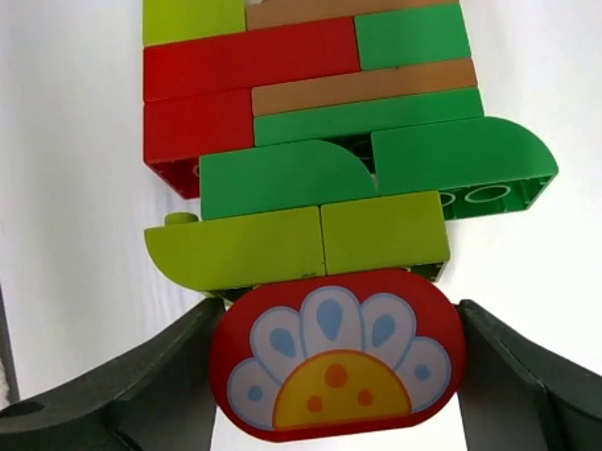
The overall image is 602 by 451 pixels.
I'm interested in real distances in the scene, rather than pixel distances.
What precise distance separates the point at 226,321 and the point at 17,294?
151 millimetres

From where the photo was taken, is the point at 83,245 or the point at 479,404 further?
the point at 83,245

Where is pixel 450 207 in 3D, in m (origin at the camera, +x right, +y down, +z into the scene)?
(0.045, -0.005, 0.154)

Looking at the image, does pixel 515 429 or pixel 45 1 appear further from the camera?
pixel 45 1

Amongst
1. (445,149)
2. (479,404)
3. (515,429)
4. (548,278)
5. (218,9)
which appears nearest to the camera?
(515,429)

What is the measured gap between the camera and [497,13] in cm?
19.4

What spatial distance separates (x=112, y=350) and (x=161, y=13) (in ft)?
0.483

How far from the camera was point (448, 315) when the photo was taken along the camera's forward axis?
0.122 meters

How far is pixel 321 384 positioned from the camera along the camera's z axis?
12.2 centimetres

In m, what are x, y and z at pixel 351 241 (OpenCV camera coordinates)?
(0.013, 0.004, 0.131)

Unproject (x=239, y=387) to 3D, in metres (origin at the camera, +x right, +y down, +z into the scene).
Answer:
(-0.014, 0.038, 0.124)

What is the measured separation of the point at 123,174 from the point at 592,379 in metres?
0.190

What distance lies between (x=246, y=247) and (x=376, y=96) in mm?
54

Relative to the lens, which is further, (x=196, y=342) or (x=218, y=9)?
(x=218, y=9)

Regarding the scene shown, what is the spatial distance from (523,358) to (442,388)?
0.028 m

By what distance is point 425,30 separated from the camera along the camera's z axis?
147 mm

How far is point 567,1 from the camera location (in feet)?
0.626

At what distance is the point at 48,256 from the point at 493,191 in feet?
0.611

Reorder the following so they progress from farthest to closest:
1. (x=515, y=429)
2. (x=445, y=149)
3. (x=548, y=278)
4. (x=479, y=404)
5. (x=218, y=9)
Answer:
(x=548, y=278), (x=218, y=9), (x=445, y=149), (x=479, y=404), (x=515, y=429)

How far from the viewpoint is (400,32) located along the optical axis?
14.8 cm

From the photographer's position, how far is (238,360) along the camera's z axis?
0.126m

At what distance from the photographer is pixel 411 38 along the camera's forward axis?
14.7 centimetres

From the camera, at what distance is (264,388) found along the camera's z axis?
4.86 inches
